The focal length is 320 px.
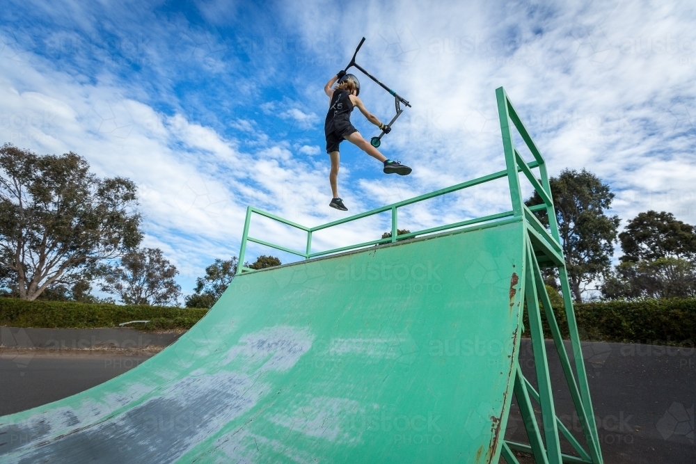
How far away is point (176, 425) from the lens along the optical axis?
2.15 m

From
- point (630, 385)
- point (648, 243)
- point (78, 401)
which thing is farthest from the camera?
point (648, 243)

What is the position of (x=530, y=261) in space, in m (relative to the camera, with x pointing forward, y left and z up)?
(1.98, -1.11, -0.18)

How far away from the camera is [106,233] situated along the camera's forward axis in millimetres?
19250

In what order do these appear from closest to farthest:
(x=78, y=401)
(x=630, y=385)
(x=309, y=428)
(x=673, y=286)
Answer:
(x=309, y=428)
(x=78, y=401)
(x=630, y=385)
(x=673, y=286)

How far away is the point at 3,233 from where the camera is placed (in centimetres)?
1652

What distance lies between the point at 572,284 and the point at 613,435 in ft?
64.4

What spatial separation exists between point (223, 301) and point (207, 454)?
2808 millimetres

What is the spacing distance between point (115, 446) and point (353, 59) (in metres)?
4.22

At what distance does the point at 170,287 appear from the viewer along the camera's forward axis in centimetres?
3081

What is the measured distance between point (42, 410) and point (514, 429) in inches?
234

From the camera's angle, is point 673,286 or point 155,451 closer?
point 155,451

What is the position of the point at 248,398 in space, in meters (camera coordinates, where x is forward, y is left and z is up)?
(2.16, 0.67, -1.12)

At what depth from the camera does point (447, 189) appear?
3.18m

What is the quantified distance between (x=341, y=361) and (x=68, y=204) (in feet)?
72.1

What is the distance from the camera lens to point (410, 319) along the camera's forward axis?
1.95 meters

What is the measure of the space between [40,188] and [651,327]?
24.5m

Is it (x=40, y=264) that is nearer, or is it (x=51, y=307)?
(x=51, y=307)

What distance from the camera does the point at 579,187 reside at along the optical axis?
2128cm

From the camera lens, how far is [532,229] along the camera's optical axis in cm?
228

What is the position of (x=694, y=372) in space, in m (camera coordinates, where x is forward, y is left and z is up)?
(4.24, -4.54, -1.85)

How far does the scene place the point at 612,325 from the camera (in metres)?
6.07
